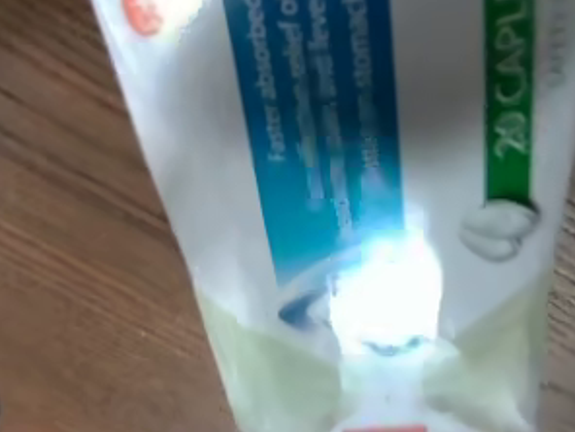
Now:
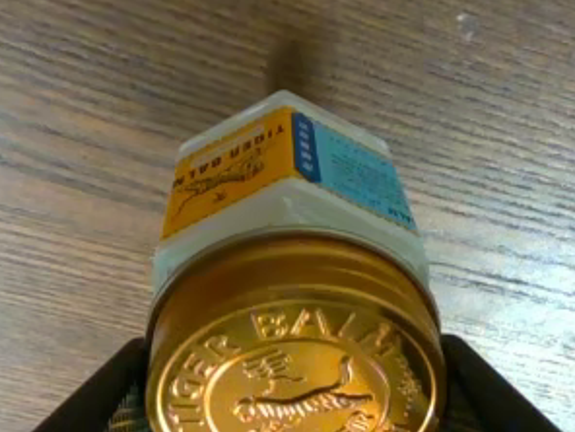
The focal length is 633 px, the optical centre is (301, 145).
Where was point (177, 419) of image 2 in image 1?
moved
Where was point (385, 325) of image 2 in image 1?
moved
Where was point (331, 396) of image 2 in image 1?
out of view
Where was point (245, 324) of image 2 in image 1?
moved
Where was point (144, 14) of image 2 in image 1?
out of view
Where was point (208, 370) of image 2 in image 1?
out of view
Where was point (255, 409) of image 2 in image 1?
out of view
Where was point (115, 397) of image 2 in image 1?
on the gripper
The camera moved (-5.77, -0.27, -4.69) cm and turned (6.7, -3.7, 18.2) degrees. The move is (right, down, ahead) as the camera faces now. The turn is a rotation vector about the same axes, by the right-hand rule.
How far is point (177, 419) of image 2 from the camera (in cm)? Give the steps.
Match in image 1: it moved, so can't triangulate
Estimated depth ≈ 8.2 cm
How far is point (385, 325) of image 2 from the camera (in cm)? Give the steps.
Match in image 1: it moved, so can't triangulate
Estimated depth ≈ 7.8 cm
